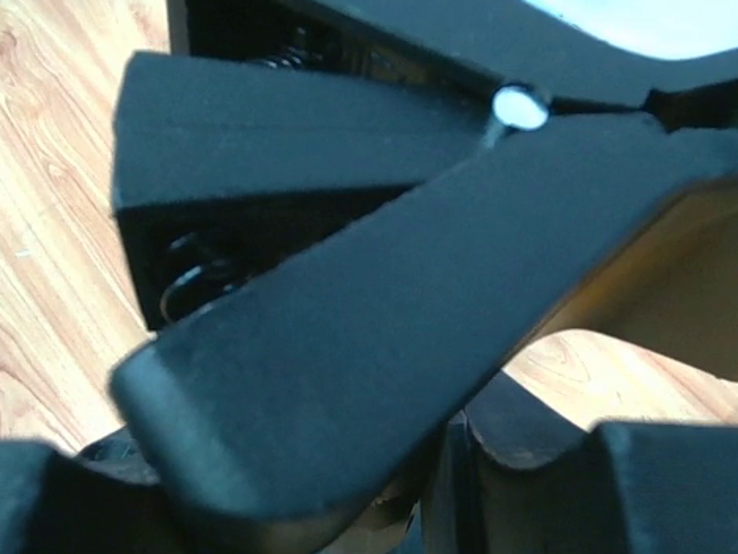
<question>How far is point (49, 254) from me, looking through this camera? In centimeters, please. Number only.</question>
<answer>30.8</answer>
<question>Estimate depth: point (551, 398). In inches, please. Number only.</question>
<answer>10.9</answer>
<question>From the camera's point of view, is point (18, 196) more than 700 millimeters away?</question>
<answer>nope</answer>
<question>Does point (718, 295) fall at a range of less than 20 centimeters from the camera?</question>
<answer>yep</answer>
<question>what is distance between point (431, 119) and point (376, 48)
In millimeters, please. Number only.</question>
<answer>13</answer>
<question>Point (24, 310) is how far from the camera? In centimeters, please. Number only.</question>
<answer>29.4</answer>
